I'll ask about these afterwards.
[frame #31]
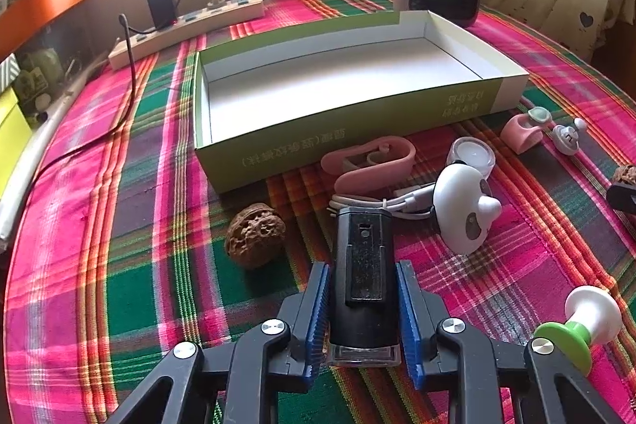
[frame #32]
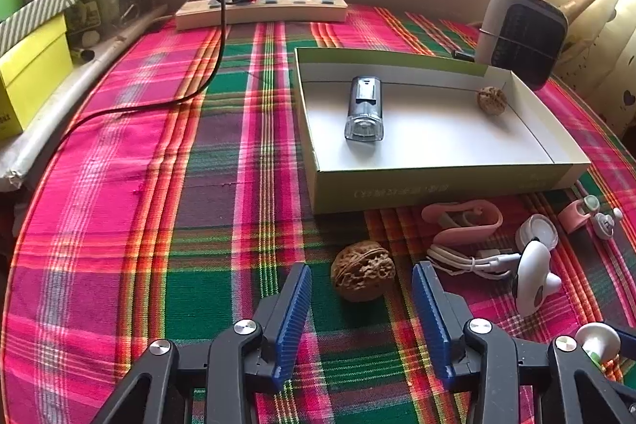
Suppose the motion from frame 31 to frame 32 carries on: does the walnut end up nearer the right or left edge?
Right
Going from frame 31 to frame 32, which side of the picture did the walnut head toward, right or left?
Right
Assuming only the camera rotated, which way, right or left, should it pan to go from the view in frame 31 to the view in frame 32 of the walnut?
Left
